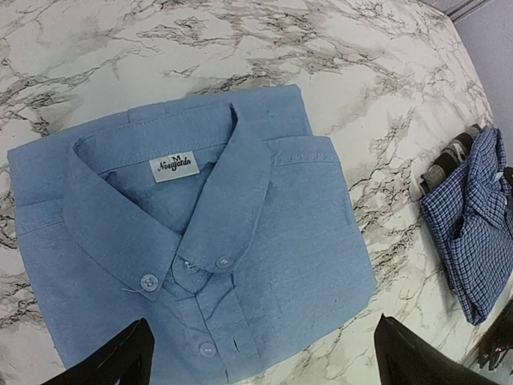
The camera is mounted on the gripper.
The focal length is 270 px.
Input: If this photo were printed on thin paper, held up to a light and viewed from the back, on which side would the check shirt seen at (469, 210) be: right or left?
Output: left
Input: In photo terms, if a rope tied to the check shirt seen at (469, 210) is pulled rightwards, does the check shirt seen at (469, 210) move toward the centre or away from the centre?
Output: away from the centre
